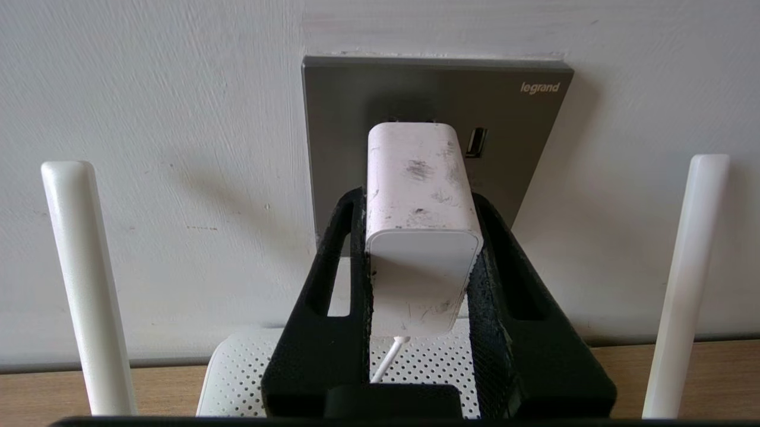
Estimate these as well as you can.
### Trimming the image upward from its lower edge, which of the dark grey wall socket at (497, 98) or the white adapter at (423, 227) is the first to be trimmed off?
the white adapter

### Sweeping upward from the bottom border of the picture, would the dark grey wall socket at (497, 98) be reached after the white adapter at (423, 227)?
yes

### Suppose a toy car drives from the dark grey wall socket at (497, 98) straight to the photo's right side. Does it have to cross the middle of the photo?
no

